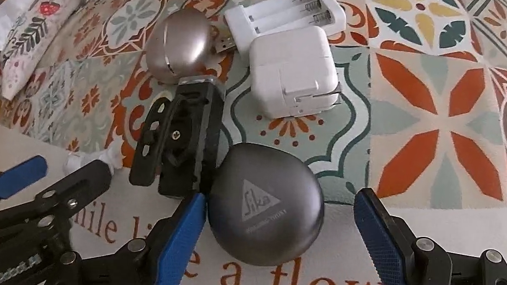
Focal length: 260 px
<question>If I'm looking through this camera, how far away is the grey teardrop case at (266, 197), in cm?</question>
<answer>10.2</answer>
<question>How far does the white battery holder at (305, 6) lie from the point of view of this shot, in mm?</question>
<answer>169</answer>
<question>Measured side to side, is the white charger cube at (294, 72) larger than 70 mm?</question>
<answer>Nope</answer>
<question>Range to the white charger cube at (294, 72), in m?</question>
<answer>0.125</answer>
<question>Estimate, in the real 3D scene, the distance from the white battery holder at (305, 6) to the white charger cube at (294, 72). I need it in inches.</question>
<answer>2.9</answer>
